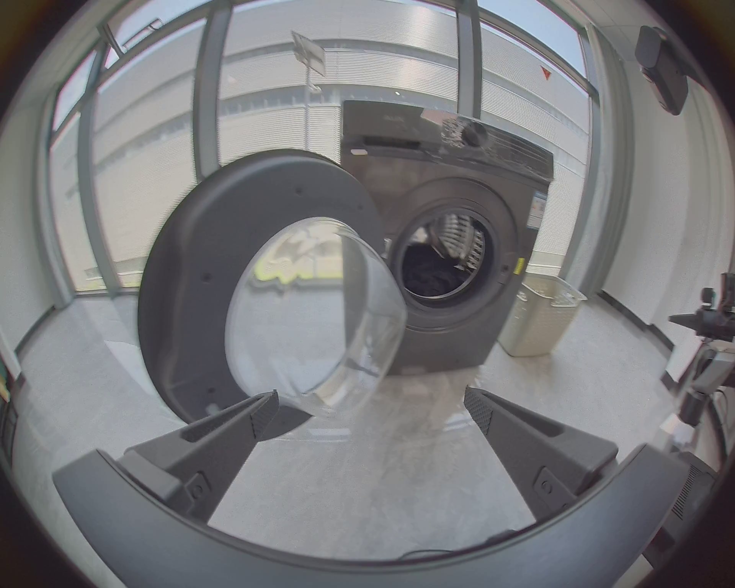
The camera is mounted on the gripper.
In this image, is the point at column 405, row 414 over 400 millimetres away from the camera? Yes
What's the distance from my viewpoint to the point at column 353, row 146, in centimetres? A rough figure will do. 35 centimetres
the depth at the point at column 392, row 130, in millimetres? 330 millimetres
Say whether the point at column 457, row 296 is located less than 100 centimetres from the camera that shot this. Yes
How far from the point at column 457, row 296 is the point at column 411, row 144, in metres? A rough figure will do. 0.47 metres
